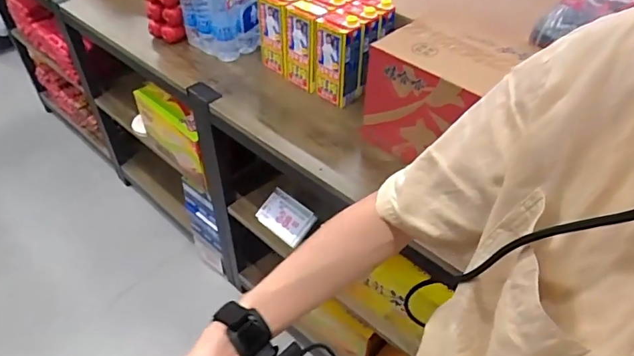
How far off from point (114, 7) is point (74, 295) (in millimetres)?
1098

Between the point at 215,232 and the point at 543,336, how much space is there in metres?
1.53

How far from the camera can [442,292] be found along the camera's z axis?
1.05m

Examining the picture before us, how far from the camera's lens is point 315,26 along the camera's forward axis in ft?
3.62

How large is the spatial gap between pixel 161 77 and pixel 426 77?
822 mm

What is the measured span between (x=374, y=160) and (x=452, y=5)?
0.63m

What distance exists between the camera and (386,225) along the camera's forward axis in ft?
1.56

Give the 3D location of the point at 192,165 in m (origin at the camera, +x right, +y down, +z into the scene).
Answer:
(-0.396, -0.038, 1.484)

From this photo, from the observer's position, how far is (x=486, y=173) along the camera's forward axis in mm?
357

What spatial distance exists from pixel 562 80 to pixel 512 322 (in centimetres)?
16.3

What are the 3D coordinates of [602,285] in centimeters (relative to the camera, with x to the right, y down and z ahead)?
(16.6, 6.3, 27.5)

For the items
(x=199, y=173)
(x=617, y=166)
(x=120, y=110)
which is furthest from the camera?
(x=120, y=110)

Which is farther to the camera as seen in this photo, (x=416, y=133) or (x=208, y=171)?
(x=208, y=171)

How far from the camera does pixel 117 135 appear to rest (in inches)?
86.22

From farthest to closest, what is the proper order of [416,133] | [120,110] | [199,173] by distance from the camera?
1. [120,110]
2. [199,173]
3. [416,133]

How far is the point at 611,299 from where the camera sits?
10.50 inches

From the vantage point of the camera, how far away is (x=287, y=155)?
102.6cm

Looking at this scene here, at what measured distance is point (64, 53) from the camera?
1.96 meters

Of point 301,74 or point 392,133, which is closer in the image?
point 392,133

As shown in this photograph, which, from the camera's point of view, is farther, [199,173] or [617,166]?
[199,173]

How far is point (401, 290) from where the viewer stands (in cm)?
105.2

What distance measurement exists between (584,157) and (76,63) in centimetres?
210.0

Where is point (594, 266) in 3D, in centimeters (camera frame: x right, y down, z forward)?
(16.6, 5.3, 28.2)
